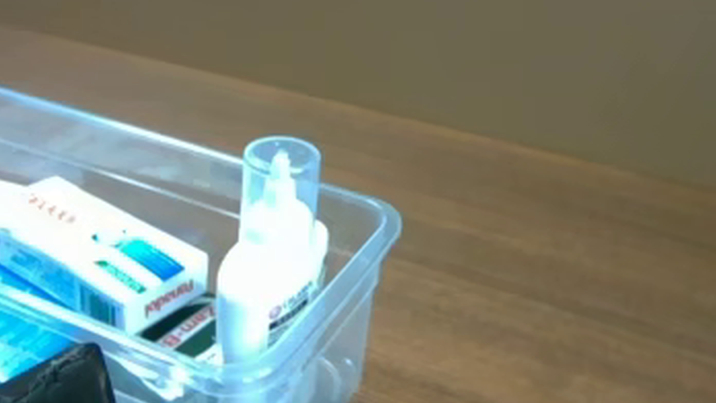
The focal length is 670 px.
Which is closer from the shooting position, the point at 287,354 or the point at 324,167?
the point at 287,354

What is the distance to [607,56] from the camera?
55.0 centimetres

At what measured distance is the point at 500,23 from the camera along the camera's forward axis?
22.70 inches

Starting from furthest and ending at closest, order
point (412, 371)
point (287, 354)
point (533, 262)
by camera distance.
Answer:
point (533, 262), point (412, 371), point (287, 354)

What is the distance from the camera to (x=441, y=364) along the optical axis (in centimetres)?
37.4

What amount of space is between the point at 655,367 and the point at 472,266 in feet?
0.437

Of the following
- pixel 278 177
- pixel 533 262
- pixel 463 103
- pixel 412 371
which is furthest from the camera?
pixel 463 103

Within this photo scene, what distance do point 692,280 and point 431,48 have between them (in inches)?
12.23

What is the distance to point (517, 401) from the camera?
351 millimetres

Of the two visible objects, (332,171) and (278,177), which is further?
(332,171)

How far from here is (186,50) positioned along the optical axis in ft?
2.432

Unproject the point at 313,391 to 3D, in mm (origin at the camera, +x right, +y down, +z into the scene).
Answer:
(-18, 82, 305)

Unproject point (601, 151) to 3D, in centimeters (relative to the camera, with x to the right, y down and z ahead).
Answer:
(22.6, -4.6, 59.4)

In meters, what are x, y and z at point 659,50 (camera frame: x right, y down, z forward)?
(0.255, -0.127, 0.528)

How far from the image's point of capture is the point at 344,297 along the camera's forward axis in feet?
0.868

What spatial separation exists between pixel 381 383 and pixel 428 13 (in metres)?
0.363

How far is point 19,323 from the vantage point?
337 millimetres

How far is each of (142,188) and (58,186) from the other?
1.75 inches

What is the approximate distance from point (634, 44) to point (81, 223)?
43.6 centimetres

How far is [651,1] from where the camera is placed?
0.511 meters

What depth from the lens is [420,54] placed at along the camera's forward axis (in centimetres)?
62.5

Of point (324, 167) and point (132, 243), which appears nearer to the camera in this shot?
point (132, 243)

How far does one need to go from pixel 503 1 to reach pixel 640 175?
204 millimetres
